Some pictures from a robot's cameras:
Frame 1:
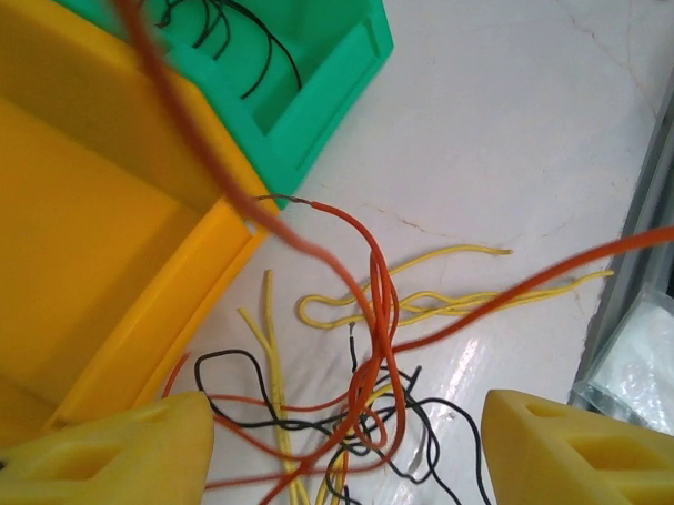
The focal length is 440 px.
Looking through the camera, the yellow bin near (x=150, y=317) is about 15 centimeters away.
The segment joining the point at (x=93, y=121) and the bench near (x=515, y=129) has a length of 24 centimeters.
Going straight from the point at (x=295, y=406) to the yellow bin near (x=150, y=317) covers 8 centimeters.
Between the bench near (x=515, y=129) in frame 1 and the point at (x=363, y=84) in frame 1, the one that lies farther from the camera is the bench near (x=515, y=129) in frame 1.
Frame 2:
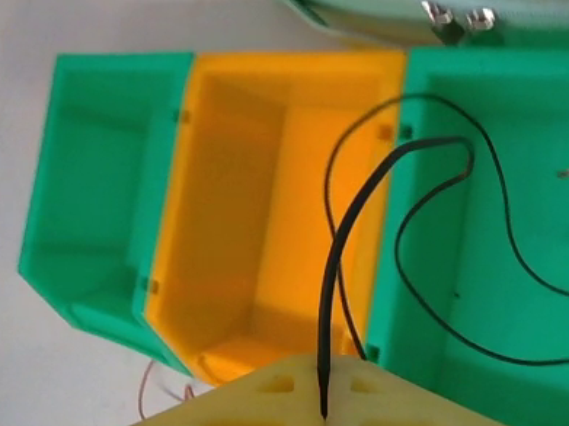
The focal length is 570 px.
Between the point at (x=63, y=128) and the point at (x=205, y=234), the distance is 13 centimeters.
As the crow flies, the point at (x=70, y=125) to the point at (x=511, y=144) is 27 centimeters.
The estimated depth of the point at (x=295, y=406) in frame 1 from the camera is 19 centimeters.
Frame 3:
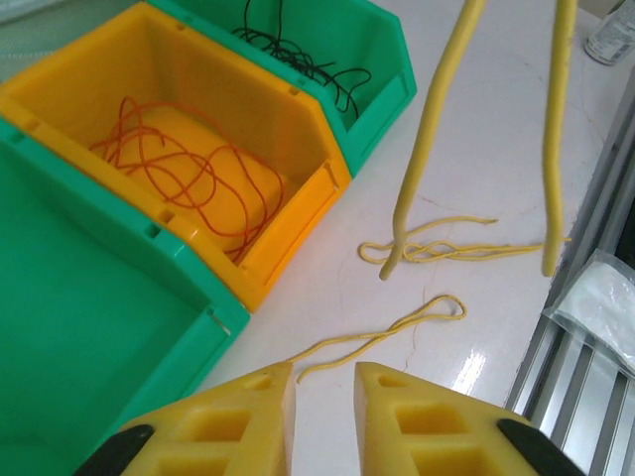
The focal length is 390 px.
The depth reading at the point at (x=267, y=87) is 24 centimeters.
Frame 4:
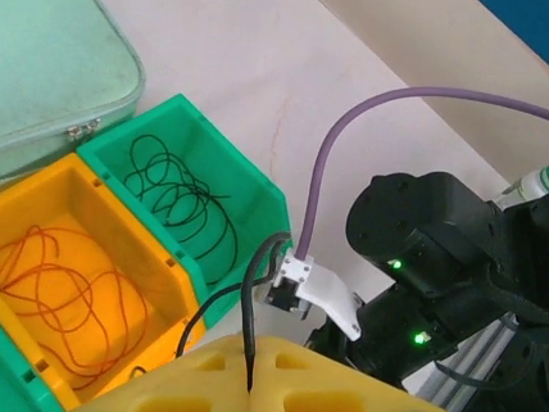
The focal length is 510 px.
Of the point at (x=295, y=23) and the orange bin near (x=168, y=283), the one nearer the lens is the orange bin near (x=168, y=283).
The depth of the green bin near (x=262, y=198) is 47 centimeters.
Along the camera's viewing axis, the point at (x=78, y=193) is 41 centimeters out.
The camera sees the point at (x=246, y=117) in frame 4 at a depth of 59 centimeters.
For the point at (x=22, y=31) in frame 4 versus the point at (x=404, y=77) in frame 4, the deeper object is the point at (x=404, y=77) in frame 4.
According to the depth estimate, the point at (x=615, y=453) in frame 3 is 26 centimeters from the camera.
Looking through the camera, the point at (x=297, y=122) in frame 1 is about 19 centimeters away.
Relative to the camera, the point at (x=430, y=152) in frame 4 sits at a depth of 68 centimeters.
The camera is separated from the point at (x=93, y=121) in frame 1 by 18 centimeters.
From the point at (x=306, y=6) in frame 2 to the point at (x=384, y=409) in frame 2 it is 25 centimeters.
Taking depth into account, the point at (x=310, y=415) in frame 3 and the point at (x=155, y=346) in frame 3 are 10 centimeters apart.
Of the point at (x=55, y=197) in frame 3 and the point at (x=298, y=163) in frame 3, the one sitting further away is the point at (x=298, y=163) in frame 3.
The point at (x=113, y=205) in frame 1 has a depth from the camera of 20 centimeters.
